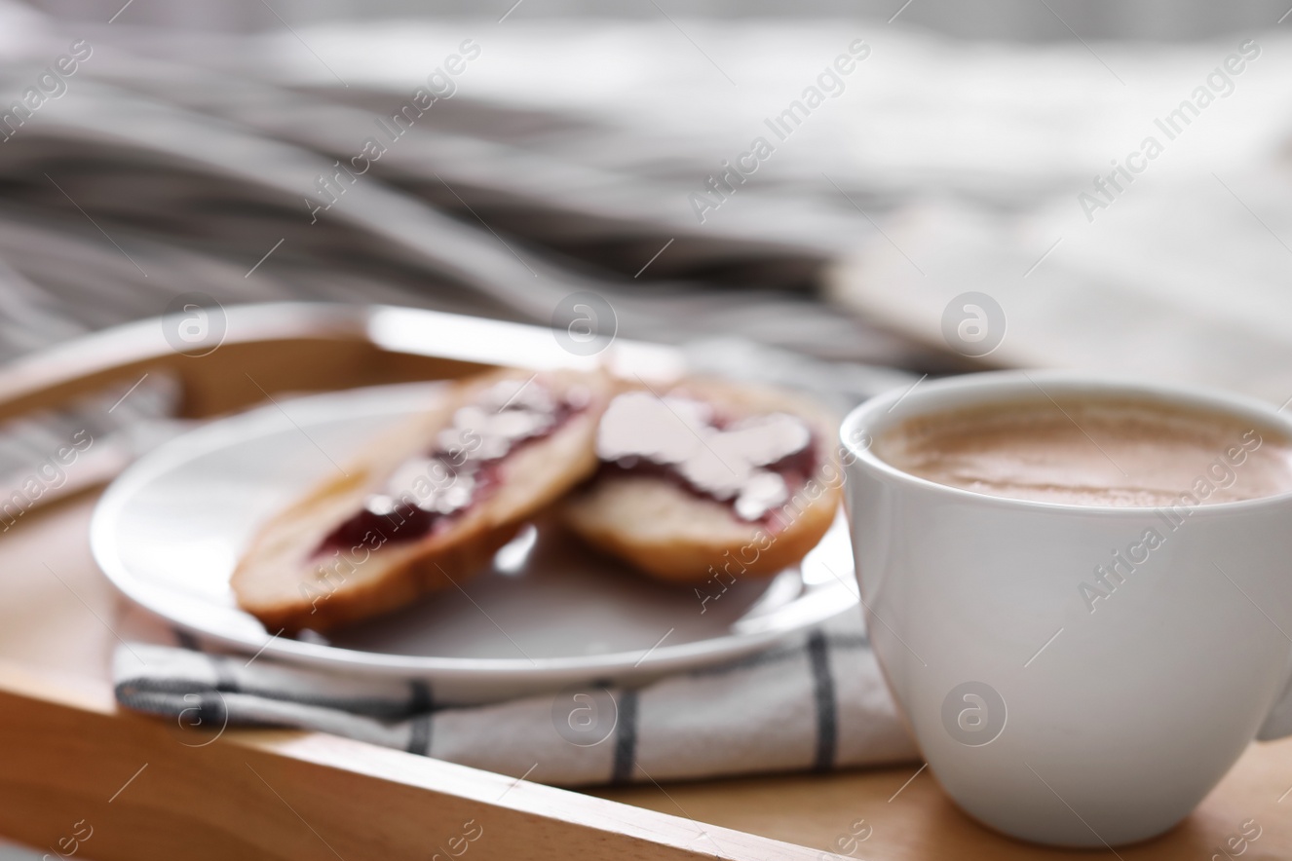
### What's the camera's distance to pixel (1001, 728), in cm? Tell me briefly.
Around 35.1 centimetres.

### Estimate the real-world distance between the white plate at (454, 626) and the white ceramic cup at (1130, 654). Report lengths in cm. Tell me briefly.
roughly 16.3 centimetres

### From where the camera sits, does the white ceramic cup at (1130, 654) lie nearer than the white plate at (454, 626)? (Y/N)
Y.

